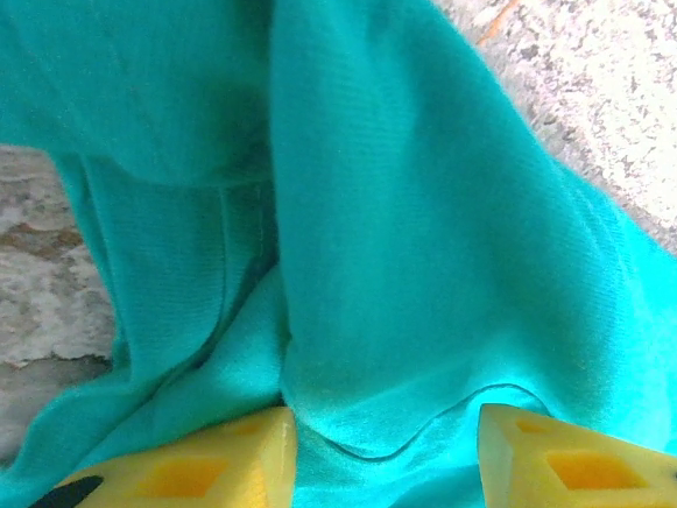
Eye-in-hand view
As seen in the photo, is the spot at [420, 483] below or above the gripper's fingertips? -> Below
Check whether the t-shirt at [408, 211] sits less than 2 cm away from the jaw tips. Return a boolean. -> False
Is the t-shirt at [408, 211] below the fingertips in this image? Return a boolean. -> False
